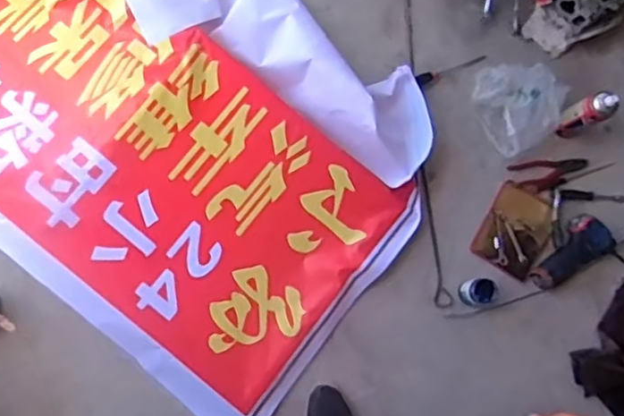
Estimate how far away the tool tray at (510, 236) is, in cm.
141.5
